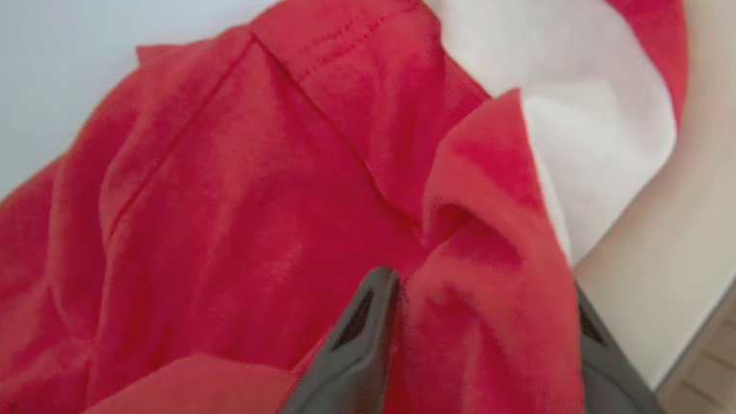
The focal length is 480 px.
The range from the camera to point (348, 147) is 14 cm.
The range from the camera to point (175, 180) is 14 cm.
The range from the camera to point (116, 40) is 16 cm.
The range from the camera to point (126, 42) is 16 cm.
